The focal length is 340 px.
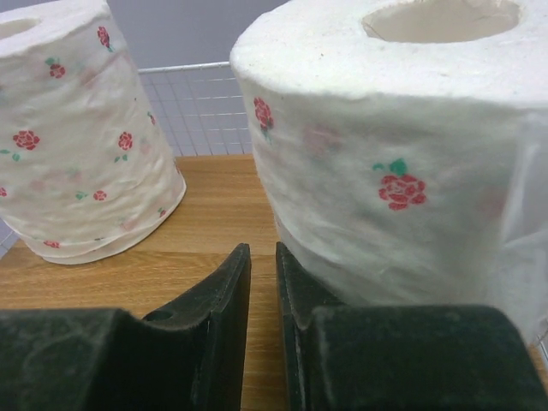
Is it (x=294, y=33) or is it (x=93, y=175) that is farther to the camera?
(x=93, y=175)

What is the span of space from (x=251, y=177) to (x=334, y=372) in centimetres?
20.8

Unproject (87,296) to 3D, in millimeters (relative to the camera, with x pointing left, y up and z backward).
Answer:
(103, -49, -181)

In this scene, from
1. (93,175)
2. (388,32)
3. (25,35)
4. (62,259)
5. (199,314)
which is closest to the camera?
(199,314)

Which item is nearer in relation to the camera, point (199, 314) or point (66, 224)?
point (199, 314)

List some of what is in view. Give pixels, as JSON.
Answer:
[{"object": "top roll", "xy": [411, 145]}]

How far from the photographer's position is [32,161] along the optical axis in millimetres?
150

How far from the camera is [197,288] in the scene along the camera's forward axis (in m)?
0.09

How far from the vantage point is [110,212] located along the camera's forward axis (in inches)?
7.20

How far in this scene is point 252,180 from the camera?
0.23m

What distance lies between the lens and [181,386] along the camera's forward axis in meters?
0.05

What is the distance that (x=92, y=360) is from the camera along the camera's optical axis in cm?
3.1

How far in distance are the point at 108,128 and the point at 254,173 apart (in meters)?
0.10

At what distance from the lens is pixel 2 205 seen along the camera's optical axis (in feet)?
0.55

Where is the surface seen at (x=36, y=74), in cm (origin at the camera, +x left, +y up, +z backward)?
(9.6, 5.4, -13.4)

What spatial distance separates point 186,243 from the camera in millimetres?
199

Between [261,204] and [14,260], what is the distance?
0.523 feet
